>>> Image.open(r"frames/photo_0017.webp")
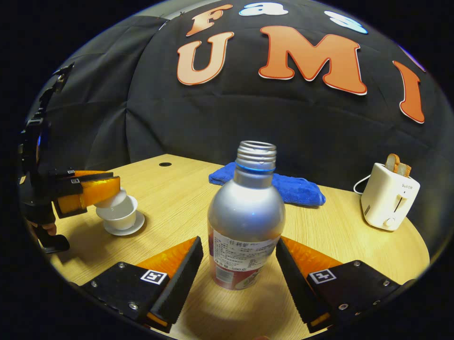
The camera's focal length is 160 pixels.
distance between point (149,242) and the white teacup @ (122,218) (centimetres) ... 6
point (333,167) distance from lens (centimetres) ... 39
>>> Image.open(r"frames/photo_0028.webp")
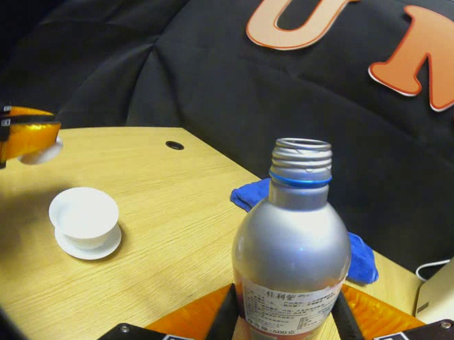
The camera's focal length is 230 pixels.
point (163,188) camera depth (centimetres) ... 40
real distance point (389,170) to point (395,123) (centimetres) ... 11
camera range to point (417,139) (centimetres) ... 29
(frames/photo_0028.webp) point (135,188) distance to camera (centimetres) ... 37
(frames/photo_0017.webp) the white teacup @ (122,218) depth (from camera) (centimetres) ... 19
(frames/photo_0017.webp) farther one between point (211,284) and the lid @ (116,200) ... lid @ (116,200)
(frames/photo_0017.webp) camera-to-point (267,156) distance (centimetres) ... 8
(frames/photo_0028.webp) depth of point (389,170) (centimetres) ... 34
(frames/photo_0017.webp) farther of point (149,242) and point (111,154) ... point (111,154)
